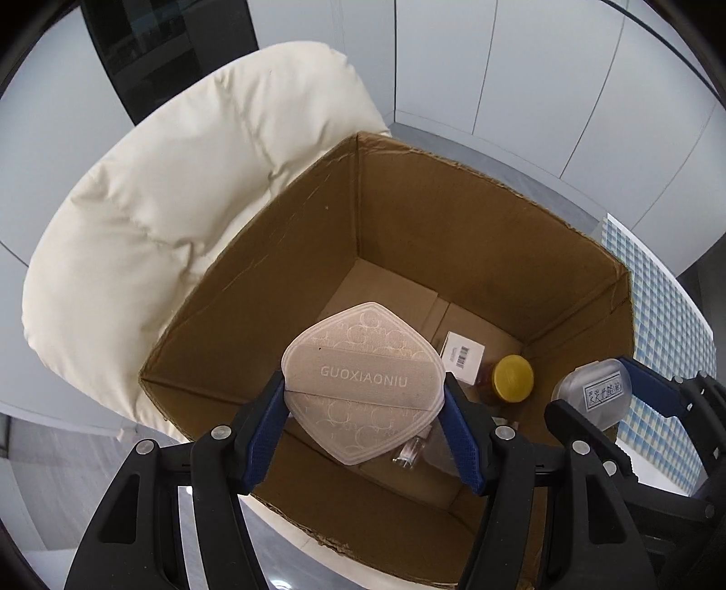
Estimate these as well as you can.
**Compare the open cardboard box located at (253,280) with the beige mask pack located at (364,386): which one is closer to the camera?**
the beige mask pack

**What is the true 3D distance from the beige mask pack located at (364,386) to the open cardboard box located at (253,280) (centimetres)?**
~15.1 cm

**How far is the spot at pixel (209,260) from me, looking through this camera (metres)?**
~0.285 m

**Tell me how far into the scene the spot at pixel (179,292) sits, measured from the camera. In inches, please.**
~10.0 in

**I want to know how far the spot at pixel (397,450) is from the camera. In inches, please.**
~12.0 in

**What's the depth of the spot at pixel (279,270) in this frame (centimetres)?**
~24.5 cm

